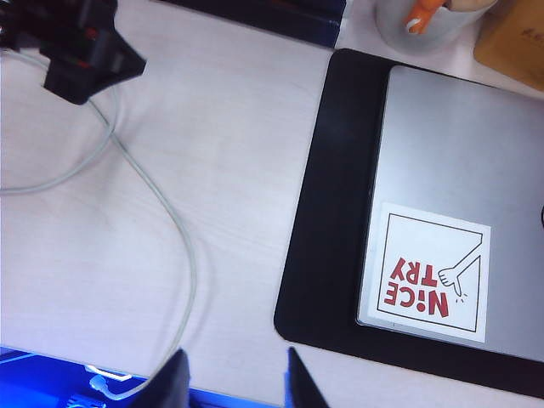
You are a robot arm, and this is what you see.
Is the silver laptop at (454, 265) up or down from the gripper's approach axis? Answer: Down.
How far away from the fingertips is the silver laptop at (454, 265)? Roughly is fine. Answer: 0.26m.
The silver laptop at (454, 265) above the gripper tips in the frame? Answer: Yes.
